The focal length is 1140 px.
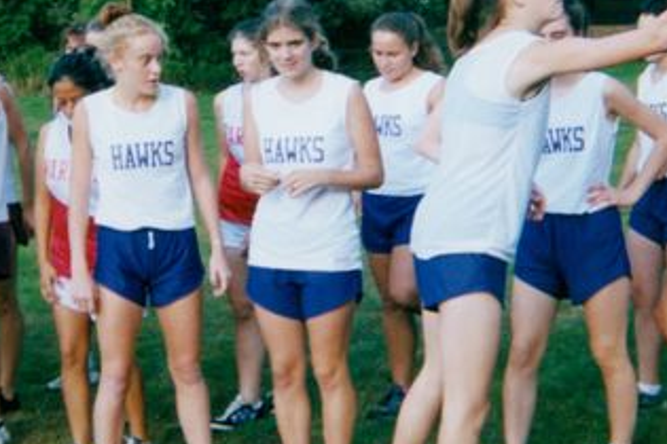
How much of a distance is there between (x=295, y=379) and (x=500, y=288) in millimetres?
1207

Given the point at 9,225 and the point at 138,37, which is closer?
the point at 138,37

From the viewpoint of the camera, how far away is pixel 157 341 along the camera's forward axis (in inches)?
317

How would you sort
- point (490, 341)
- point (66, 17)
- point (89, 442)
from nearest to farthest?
1. point (490, 341)
2. point (89, 442)
3. point (66, 17)

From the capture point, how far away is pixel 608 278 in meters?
4.95

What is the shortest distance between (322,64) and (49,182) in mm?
1558

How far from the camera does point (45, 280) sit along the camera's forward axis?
5.44 m

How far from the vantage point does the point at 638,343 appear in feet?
20.9

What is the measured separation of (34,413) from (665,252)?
357cm

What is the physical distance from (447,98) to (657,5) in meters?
3.09

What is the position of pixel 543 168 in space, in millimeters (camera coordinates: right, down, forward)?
(911, -236, 5020)

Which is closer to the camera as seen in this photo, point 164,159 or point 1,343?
point 164,159

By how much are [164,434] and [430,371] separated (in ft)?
7.53

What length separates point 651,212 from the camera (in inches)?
229

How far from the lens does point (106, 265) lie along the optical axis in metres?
4.95

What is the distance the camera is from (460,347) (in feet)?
13.4

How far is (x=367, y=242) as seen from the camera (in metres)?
6.48

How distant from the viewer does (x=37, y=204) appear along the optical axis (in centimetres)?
579

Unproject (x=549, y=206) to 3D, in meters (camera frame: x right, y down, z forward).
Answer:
(0.93, -0.07, 4.99)

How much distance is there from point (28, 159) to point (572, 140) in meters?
3.06

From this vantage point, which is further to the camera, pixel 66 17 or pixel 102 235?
pixel 66 17

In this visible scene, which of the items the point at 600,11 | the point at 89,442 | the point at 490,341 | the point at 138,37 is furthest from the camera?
the point at 600,11

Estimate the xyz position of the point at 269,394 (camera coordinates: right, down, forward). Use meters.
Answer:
(-0.38, 1.02, 6.82)
